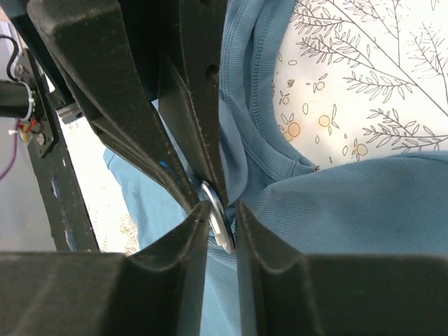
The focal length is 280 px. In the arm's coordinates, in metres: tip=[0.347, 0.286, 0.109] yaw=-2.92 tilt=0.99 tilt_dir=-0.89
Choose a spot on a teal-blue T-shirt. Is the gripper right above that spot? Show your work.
Teal-blue T-shirt: pixel (350, 210)
Spot straight below the gripper: (226, 205)
Error right in the picture ≈ 0.049 m
Error up in the picture ≈ -0.011 m
Picture right, in the arm's axes = (cos(yaw), sin(yaw)) = (cos(-2.92), sin(-2.92)) = (-0.976, -0.220)
Picture up, in the arm's axes = (-sin(yaw), cos(yaw)) = (0.220, -0.976)
Move = error right * picture right + error up * picture up = 0.049 * (-0.976, -0.220) + (-0.011) * (0.220, -0.976) = (-0.050, 0.000) m
New position = tip + move = (0.347, 0.286) + (-0.050, 0.000) = (0.297, 0.286) m
Length of the move = sqrt((-0.050)^2 + 0.000^2) = 0.050 m
Lined up (within 0.02 m)? 0.050 >= 0.02, so no
